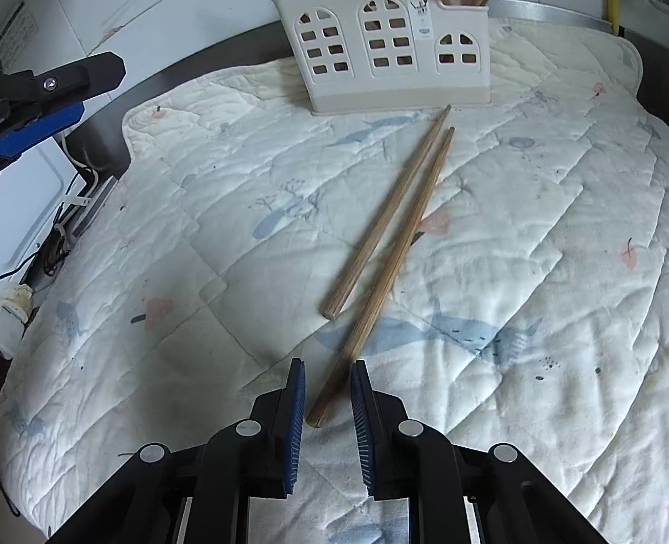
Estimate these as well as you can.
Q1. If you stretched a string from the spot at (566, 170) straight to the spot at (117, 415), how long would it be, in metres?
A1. My estimate is 0.337 metres.

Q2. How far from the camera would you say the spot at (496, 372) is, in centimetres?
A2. Roughly 11.3 centimetres.

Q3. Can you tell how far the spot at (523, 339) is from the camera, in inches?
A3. It's about 4.6 inches away.

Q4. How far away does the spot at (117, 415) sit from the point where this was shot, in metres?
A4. Estimated at 0.137 metres.

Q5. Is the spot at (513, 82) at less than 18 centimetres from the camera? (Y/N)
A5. N

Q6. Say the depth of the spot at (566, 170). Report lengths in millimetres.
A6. The depth is 175 millimetres.

